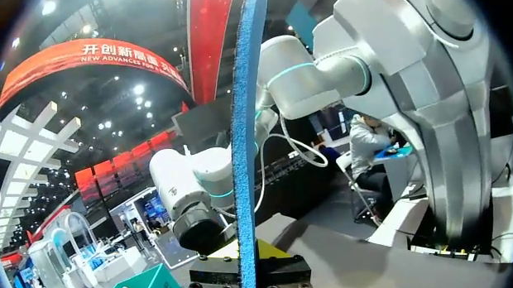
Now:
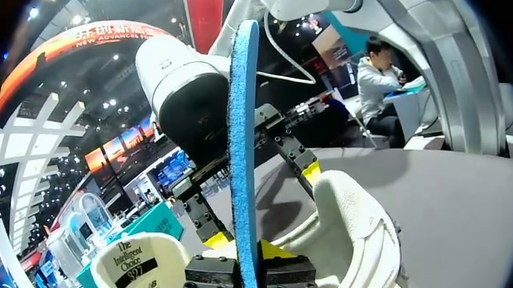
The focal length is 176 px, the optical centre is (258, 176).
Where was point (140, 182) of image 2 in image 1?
[126, 208]
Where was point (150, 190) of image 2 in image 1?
[136, 219]
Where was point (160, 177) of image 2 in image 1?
[147, 207]
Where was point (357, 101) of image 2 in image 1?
[348, 154]
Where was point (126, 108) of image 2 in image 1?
[120, 133]
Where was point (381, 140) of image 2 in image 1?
[369, 194]
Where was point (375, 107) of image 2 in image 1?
[365, 163]
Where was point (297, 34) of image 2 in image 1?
hidden
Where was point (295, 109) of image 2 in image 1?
[287, 156]
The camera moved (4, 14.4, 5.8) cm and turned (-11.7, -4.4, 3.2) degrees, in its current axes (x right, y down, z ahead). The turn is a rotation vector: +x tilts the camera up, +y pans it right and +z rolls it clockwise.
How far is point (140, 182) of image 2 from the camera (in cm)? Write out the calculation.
Same point in image 1: (126, 208)
Lens distortion: too large to triangulate
Depth by eye ≈ 482.8 cm
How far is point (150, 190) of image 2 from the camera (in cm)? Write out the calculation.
Same point in image 1: (136, 219)
Lens distortion: too large to triangulate
Depth by eye ≈ 494.5 cm
